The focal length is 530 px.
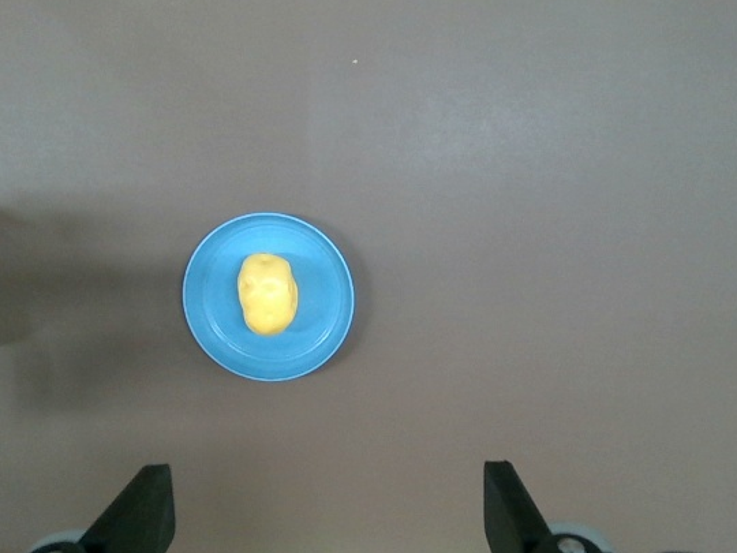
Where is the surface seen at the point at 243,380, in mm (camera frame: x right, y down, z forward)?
(-152, 126, 640)

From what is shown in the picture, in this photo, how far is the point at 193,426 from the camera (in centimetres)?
65.1

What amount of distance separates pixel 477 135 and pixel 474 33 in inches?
4.28

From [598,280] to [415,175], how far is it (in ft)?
0.809

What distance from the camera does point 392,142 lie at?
0.594 m

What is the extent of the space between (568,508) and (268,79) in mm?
633

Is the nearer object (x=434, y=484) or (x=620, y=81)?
(x=620, y=81)

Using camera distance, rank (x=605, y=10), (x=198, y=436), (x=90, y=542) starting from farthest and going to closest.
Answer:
(x=198, y=436) → (x=605, y=10) → (x=90, y=542)

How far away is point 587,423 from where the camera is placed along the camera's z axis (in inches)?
25.43

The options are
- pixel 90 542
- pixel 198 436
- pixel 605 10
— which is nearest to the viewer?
pixel 90 542

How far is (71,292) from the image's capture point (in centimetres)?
62.5

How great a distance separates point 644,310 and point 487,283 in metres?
0.189

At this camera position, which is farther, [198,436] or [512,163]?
[198,436]

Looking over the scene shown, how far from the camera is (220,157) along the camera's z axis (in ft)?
1.962

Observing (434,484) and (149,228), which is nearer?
(149,228)

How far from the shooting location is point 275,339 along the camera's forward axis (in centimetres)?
62.3

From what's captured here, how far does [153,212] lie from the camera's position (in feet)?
1.997

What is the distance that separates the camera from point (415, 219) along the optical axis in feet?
1.993

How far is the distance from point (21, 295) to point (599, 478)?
745mm

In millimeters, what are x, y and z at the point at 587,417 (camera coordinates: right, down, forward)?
(268, 172, 645)

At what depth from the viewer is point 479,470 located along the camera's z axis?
65.7 centimetres

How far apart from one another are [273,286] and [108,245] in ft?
0.712

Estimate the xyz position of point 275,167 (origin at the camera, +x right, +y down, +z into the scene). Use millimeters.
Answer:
(-106, -124, 599)
